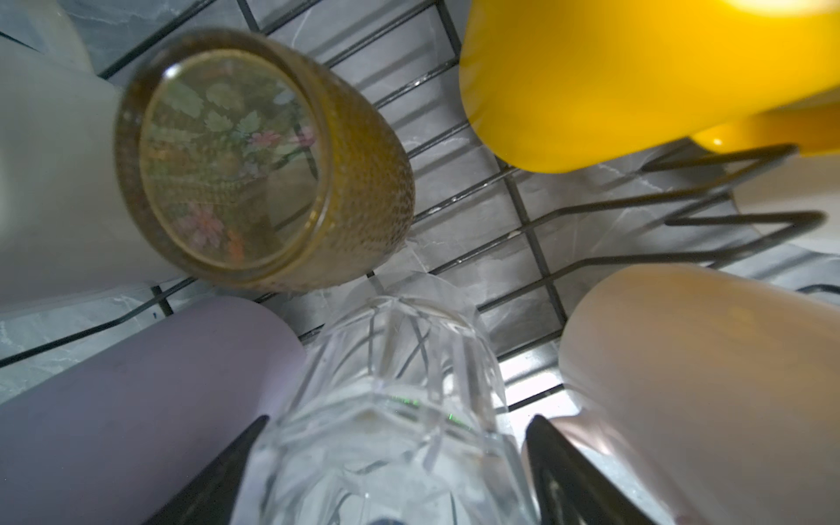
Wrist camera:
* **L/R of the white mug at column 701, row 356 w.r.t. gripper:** Right.
